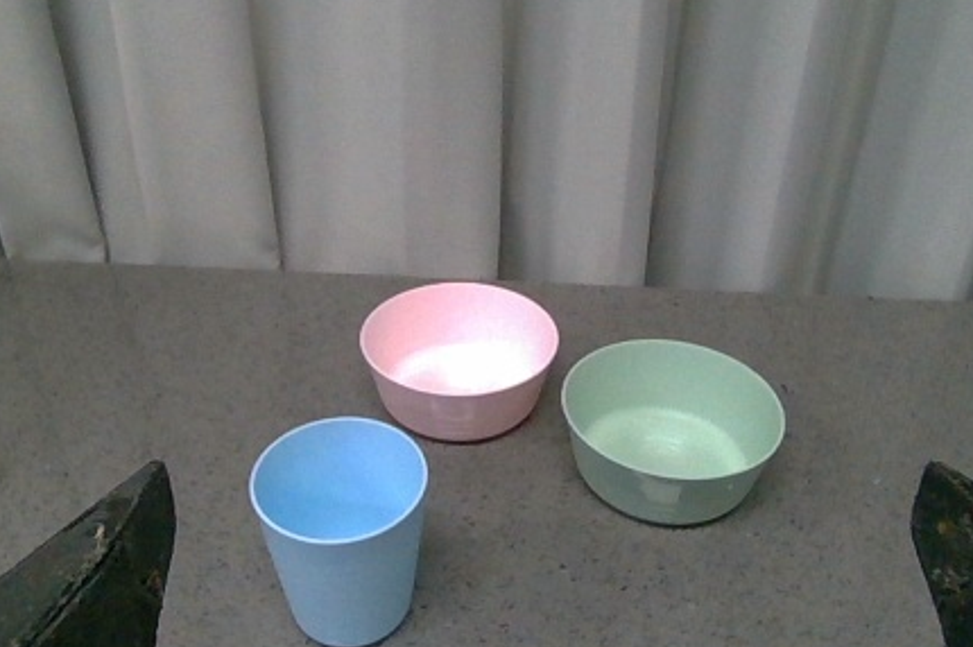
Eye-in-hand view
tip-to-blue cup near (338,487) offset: left 6.4 centimeters, down 23.7 centimeters, forward 25.6 centimeters
